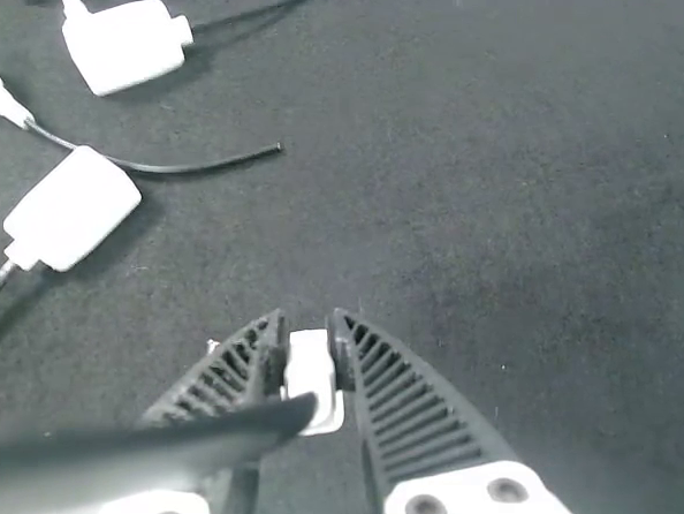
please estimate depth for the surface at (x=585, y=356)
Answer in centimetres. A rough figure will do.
20 centimetres from the camera.
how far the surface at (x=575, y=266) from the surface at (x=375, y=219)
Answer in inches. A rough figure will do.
About 3 inches.
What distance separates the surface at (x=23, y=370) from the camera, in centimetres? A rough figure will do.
That's 21 centimetres.
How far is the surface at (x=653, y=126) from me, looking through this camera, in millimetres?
Somewhere near 233 millimetres.
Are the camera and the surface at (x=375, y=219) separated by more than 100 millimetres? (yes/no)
Yes.
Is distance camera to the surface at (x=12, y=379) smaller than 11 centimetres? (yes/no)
No.
